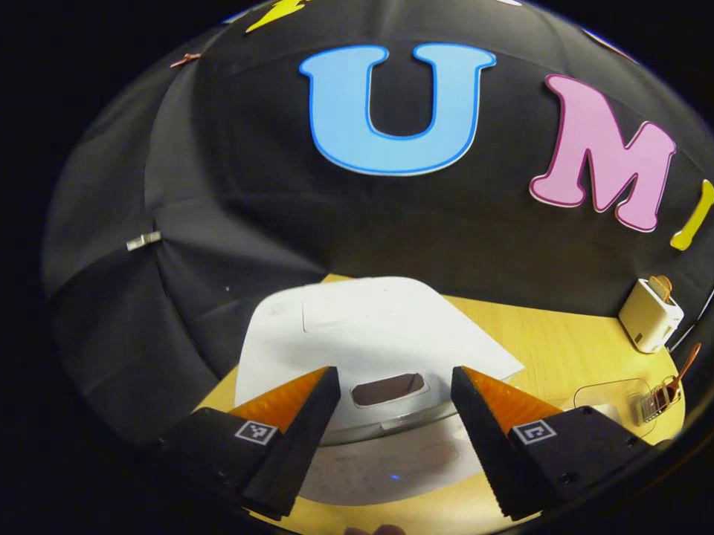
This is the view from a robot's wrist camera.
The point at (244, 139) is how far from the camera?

About 42.5 centimetres

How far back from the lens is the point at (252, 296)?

About 70.7 centimetres

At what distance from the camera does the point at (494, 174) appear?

About 33.1 centimetres

